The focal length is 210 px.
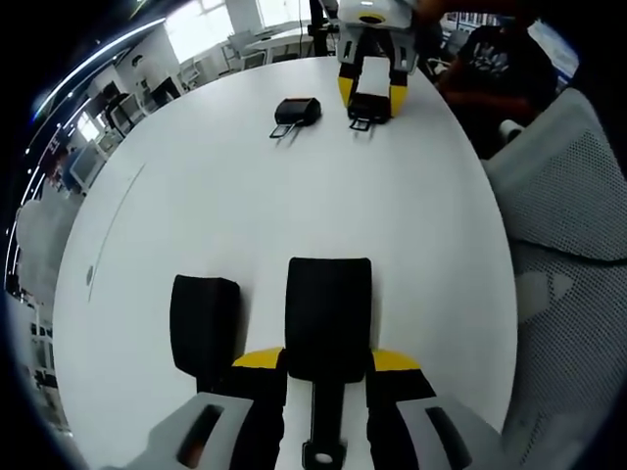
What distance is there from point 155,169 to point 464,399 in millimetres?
488

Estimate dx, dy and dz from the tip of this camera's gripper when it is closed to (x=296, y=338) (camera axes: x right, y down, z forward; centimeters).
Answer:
(-1.7, -1.3, -1.5)

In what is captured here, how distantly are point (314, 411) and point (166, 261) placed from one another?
192 millimetres

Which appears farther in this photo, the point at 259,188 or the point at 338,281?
the point at 259,188

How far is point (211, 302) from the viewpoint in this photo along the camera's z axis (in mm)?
117

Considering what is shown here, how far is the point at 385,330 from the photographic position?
12.7 cm

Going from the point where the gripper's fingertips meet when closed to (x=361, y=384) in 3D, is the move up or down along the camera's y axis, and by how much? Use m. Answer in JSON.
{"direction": "down", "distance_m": 0.030}

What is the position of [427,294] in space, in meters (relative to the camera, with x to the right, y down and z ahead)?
(0.075, 0.031, 0.133)

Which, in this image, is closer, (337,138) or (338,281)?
(338,281)

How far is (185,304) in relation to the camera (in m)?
0.12

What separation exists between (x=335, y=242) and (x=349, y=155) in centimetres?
9.9

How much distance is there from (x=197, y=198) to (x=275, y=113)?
0.460 ft

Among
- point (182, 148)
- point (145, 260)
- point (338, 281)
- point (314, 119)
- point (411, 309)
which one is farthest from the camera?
point (182, 148)

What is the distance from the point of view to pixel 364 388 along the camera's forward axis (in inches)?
4.44

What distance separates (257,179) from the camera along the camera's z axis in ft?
0.63

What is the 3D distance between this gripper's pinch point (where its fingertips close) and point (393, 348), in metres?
0.04

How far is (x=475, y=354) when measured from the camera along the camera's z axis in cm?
10.8

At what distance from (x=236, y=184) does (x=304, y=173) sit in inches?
2.85

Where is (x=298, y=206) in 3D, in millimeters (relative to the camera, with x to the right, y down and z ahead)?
(-21, -38, 173)

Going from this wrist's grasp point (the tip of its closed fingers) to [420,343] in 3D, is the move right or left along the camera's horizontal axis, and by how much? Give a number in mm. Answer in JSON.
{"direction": "right", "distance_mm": 63}

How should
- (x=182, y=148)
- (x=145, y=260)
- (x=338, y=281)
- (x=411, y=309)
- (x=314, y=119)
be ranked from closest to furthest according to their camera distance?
(x=338, y=281) < (x=411, y=309) < (x=145, y=260) < (x=314, y=119) < (x=182, y=148)

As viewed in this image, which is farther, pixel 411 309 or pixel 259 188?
pixel 259 188

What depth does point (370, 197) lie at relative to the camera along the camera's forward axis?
6.67 inches

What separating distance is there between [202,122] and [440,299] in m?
0.44

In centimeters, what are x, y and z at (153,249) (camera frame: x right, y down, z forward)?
(-19.3, -0.1, 17.8)

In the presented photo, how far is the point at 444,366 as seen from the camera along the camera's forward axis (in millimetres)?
110

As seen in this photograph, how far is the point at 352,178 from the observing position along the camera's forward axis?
0.18 metres
